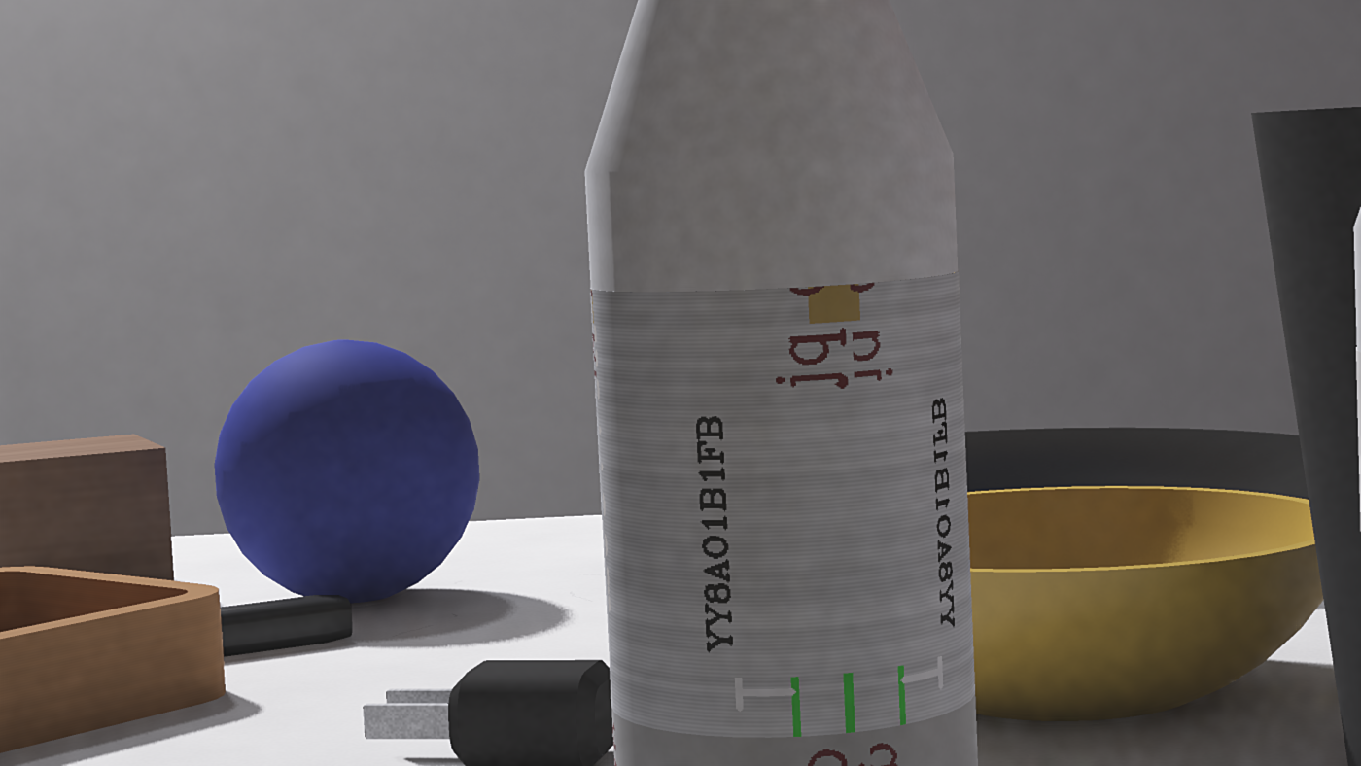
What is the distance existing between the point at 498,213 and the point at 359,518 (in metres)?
2.83

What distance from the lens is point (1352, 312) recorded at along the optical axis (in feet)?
1.34

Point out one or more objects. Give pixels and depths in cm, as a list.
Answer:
- bowl (1131, 612): 46.1 cm
- charger (508, 713): 46.8 cm

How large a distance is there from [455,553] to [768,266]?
427mm

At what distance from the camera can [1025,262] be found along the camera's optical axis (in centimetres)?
360.6

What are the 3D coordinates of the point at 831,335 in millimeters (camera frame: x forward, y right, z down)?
(325, 19, -6)

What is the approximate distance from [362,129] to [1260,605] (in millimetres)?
3003

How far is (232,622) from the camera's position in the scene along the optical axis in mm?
597

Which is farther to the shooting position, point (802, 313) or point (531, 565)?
point (531, 565)

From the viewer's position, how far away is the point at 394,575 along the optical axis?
646 mm

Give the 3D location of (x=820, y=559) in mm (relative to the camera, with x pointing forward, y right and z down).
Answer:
(327, 18, 22)

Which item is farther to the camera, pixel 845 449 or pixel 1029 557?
pixel 1029 557

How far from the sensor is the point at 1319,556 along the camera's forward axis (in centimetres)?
43.6

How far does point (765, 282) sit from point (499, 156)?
314.4cm

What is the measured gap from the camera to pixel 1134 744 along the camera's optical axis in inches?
18.55

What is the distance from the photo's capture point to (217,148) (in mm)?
3369

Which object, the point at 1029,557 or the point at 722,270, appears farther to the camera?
the point at 1029,557

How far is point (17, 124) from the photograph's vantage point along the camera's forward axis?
3315mm
